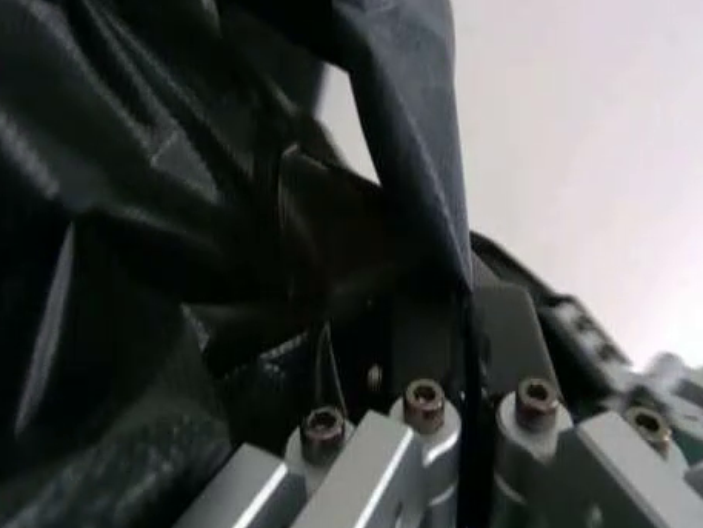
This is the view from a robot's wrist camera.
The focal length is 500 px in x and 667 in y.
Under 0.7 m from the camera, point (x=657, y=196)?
no

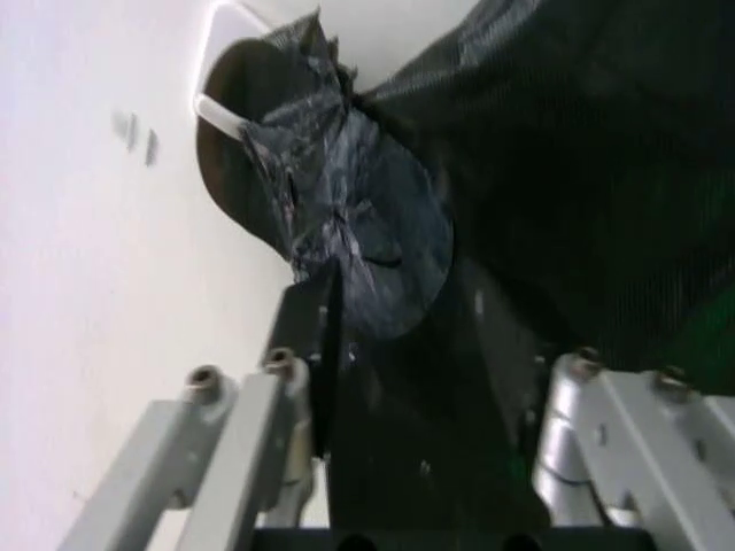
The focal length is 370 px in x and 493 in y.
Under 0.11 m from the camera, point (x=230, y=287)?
no

